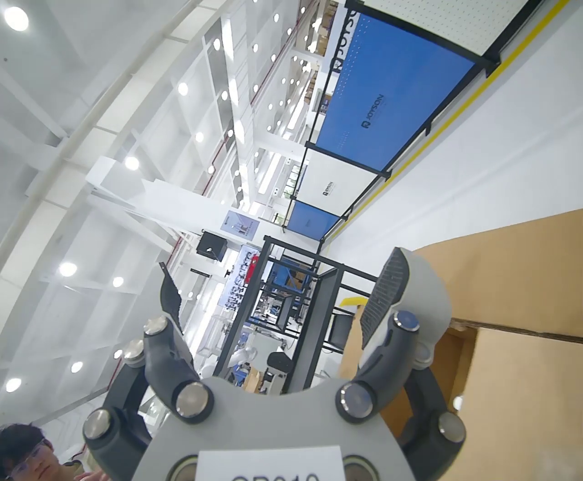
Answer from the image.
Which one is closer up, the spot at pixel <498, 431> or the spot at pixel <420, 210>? The spot at pixel <498, 431>
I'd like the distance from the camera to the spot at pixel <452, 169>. 5.3 feet
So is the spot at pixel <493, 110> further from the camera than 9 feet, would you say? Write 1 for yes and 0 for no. 0
